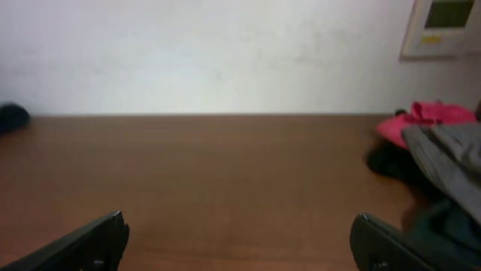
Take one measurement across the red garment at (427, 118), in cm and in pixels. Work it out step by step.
Real span ≈ 14.8 cm
Edge pixels: (382, 136), (460, 106)
Span in pixels = √((460 − 382)² + (136 − 106)²) = 84 px
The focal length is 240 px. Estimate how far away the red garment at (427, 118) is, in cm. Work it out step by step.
Distance from the camera = focal length × real span ÷ span in pixels = 240 × 14.8 ÷ 84 = 42.3 cm
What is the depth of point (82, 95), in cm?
63.9
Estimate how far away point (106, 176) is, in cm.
41.8
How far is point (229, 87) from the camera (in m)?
0.608
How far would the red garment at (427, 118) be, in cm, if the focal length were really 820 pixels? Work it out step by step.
Distance from the camera = focal length × real span ÷ span in pixels = 820 × 14.8 ÷ 84 = 144.5 cm
